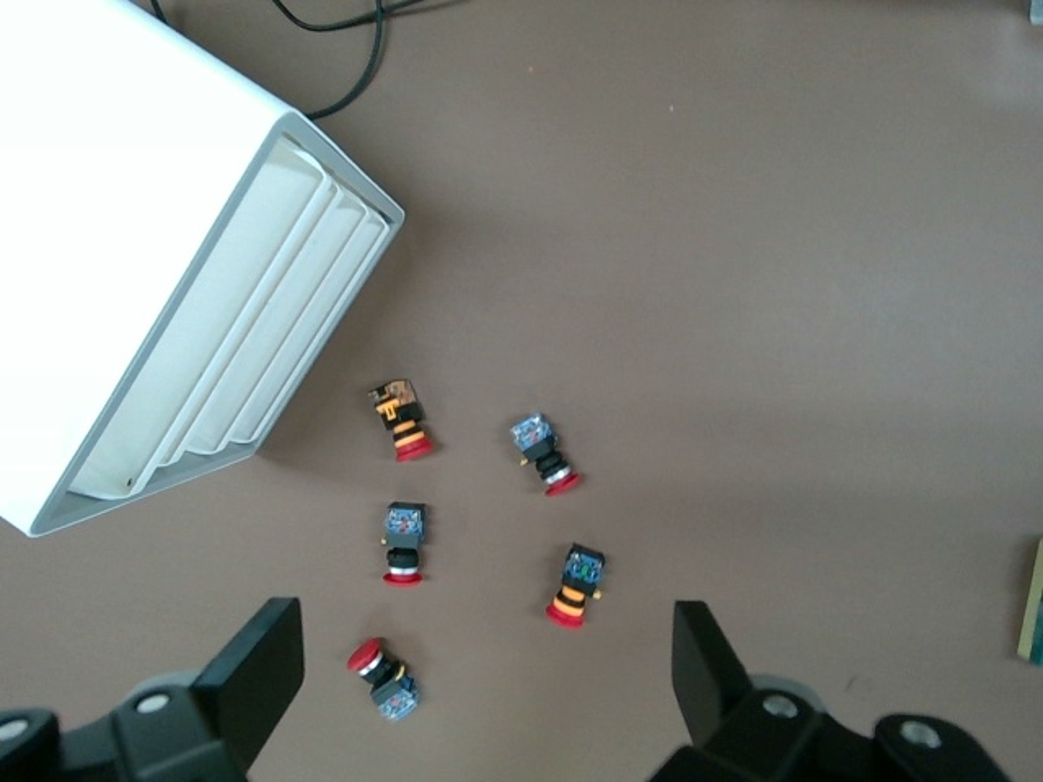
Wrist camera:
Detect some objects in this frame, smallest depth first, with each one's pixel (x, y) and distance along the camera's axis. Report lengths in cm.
- white plastic box: [180, 241]; 33.4 cm
- small toy figure: [396, 403]; 59.7 cm
- small toy figure: [533, 435]; 60.3 cm
- small toy figure: [584, 566]; 60.9 cm
- small toy figure: [404, 522]; 61.5 cm
- small toy figure: [395, 693]; 62.5 cm

